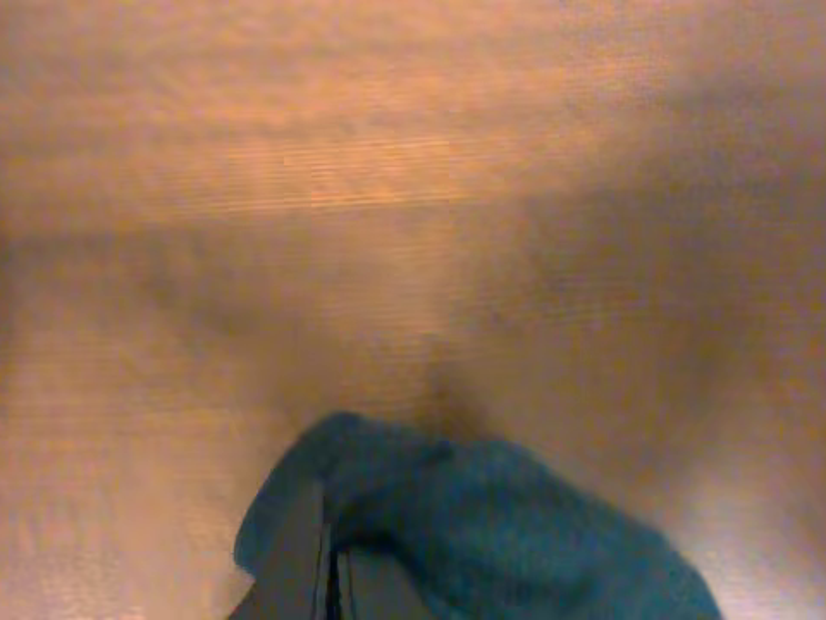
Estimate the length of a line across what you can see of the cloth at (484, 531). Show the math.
True size ~ 16.9 cm
Edge pixels: (261, 490), (696, 571)
Size in the image = sqrt((696 - 261)**2 + (571 - 490)**2) = 442 px
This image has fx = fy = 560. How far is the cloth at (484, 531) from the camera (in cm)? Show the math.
Distance from the camera = focal length * true size / size in the image = 560 * 16.9 / 442 = 21.4 cm
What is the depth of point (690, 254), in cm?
23.4
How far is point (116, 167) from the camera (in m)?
0.25
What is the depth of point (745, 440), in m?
0.22
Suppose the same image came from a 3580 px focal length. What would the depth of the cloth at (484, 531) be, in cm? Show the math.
Distance from the camera = focal length * true size / size in the image = 3580 * 16.9 / 442 = 136.9 cm
